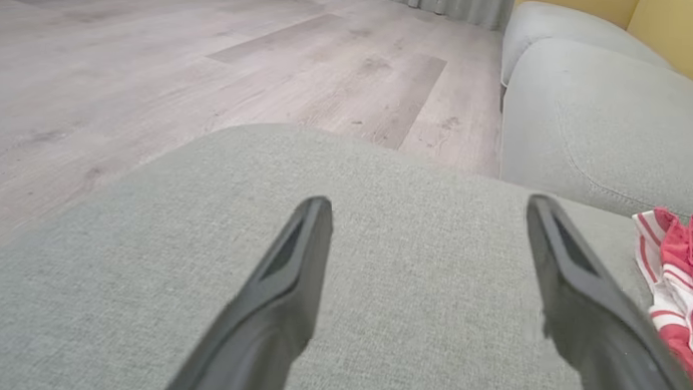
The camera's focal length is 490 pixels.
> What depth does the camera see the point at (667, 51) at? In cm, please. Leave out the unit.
171.6
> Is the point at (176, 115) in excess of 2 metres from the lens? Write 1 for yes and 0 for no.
0
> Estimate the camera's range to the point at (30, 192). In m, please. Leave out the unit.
0.911
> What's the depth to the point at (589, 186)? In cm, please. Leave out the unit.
57.1
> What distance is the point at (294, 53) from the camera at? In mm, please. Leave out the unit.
1882
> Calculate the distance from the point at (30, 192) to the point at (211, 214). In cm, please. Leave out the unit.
74.1
